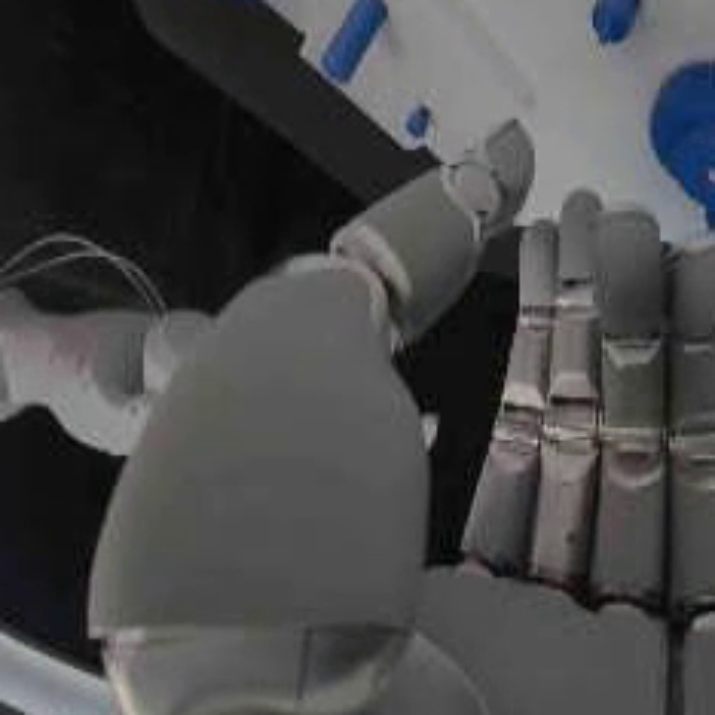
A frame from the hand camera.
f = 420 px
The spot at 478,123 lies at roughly 22.1 cm from the camera.
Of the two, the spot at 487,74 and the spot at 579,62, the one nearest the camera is the spot at 579,62.
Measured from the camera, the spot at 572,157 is 20.8 cm away.
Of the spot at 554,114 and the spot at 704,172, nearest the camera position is the spot at 704,172.
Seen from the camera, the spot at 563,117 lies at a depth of 18.1 cm.
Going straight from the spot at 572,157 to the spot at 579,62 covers 7.4 cm.
